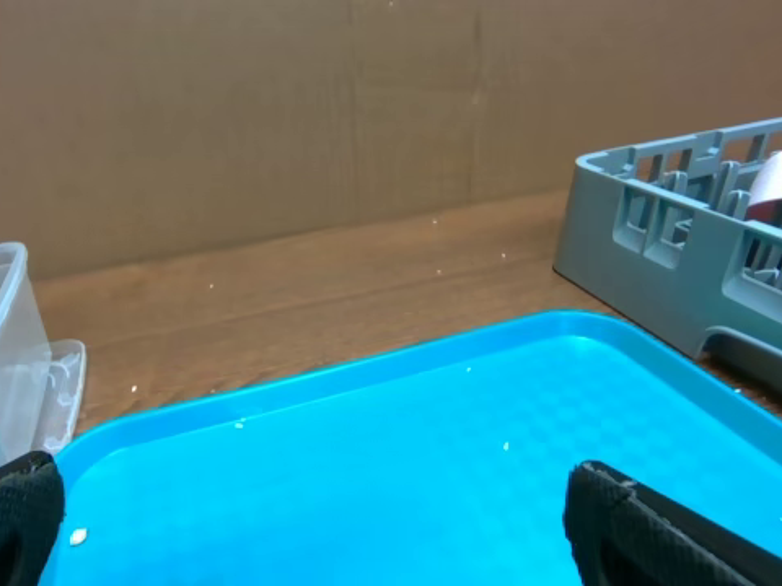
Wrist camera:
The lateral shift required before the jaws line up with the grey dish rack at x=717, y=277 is 26.4cm right.
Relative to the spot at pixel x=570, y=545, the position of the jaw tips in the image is higher.
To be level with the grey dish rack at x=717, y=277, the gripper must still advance 24.4cm.
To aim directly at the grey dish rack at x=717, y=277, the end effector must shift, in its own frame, down.
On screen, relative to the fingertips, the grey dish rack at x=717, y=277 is higher.
